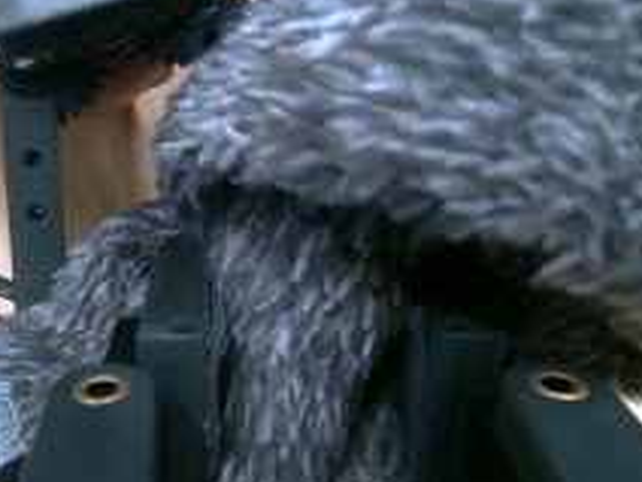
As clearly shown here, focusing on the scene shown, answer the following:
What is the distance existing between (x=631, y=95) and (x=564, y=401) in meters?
0.031

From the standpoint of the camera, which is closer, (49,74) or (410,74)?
(410,74)

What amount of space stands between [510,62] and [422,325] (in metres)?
0.029

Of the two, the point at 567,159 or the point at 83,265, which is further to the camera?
the point at 83,265

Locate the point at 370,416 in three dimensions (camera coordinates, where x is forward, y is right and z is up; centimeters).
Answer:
(8.3, 0.6, -2.2)

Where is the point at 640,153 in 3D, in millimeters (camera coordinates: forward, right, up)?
(69, 31, 9)

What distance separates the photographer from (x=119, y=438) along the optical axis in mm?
58

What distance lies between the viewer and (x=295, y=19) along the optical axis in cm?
7.4

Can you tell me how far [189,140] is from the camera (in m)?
0.077

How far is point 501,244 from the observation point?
69 millimetres

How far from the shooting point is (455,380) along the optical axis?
74mm

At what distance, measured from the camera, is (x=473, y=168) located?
0.067 meters

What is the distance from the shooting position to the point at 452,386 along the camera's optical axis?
0.244 ft

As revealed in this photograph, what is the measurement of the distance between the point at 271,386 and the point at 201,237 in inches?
0.88

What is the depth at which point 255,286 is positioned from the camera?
0.079 meters

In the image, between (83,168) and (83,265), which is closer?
(83,265)

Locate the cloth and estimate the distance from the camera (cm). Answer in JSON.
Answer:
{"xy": [537, 98], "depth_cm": 6.8}
